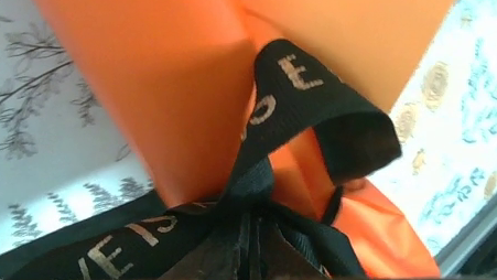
the black ribbon at (289, 93) from gripper fingertips	6.1 centimetres
